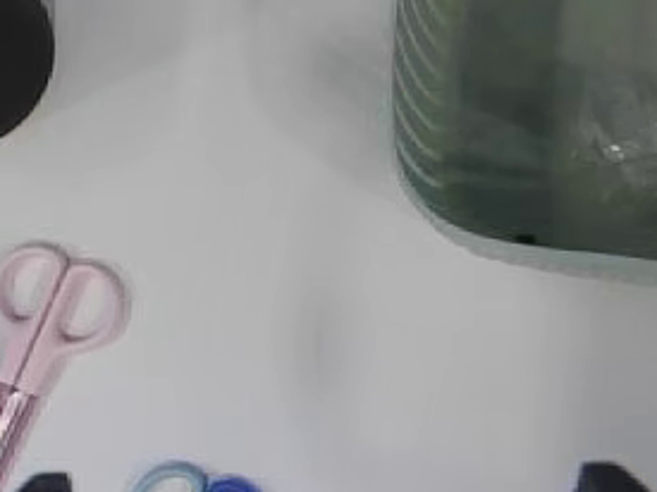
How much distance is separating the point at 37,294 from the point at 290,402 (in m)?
0.109

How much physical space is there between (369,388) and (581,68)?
0.476 ft

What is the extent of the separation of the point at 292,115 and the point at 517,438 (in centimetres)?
15.0

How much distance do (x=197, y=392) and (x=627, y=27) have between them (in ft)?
0.700

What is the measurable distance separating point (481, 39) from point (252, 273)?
0.126m

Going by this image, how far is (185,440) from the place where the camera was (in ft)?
1.438

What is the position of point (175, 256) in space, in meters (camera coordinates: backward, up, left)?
(-0.453, -0.004, 0.059)

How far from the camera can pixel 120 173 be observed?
18.21 inches

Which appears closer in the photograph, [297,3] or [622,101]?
[622,101]

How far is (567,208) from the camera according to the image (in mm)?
432

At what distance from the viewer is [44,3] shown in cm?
48.2

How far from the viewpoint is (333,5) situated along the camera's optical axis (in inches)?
18.27

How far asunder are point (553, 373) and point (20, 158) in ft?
0.737

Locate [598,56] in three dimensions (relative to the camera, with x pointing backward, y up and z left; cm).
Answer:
(-44.4, 7.2, -10.2)

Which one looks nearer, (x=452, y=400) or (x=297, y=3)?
(x=452, y=400)

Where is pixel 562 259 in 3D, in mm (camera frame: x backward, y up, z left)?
(-337, -4, -67)

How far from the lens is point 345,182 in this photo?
450 millimetres

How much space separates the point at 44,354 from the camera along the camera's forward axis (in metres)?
0.450

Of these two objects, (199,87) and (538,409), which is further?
(199,87)

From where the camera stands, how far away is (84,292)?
0.454 m

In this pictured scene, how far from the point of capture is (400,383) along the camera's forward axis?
0.432m
